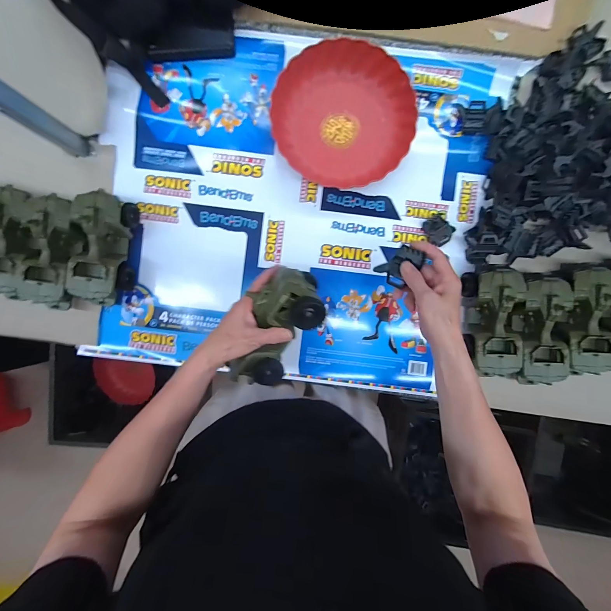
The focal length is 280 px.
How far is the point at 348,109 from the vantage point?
1.710ft

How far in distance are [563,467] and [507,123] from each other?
4.419 feet

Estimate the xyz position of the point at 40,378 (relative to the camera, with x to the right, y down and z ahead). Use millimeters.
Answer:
(-1146, 317, 1230)

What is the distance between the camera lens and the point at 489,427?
331mm

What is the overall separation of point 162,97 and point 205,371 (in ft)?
1.685

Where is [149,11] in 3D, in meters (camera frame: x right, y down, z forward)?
(-0.254, -0.478, 0.462)

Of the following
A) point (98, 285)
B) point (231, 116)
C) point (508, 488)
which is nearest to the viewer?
point (508, 488)

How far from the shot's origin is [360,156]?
527 millimetres

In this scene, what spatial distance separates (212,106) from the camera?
1.716ft

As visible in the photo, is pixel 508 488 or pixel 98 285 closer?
pixel 508 488

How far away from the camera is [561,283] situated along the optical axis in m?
0.467

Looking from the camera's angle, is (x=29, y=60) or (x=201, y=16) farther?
(x=29, y=60)

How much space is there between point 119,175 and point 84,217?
0.130 meters

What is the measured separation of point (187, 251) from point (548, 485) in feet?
5.255

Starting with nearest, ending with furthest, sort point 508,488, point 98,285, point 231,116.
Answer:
point 508,488 → point 98,285 → point 231,116

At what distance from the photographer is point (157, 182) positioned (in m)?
0.524

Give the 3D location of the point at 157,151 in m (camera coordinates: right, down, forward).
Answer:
(-0.275, -0.286, 0.527)

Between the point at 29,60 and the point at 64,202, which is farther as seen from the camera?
the point at 29,60

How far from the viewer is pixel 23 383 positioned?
118.8 cm

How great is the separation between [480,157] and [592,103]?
0.180 metres

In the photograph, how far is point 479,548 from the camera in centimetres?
30.6

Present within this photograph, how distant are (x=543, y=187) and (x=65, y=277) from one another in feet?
2.633

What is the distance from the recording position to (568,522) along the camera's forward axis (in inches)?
42.62
